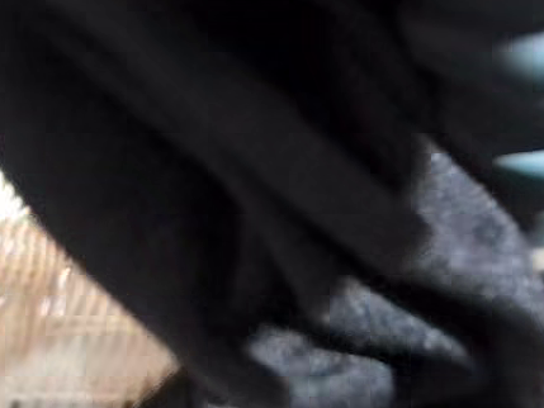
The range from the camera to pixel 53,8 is 7 centimeters.
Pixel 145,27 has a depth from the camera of 7 centimeters.
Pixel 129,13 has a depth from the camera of 7 centimeters.
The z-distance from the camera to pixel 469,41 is 6 centimeters.
